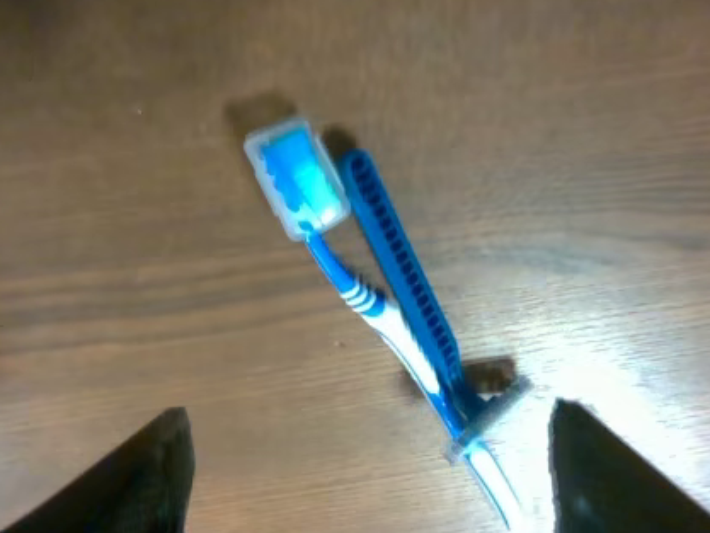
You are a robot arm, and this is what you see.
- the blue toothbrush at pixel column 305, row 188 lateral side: left
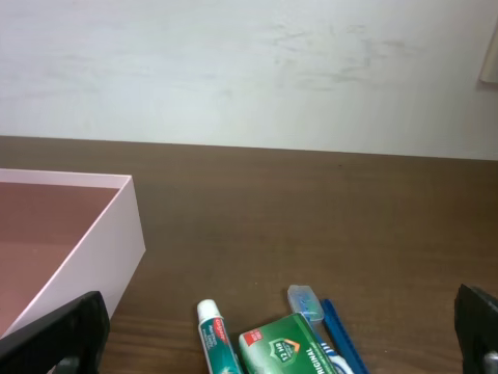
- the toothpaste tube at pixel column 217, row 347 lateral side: left
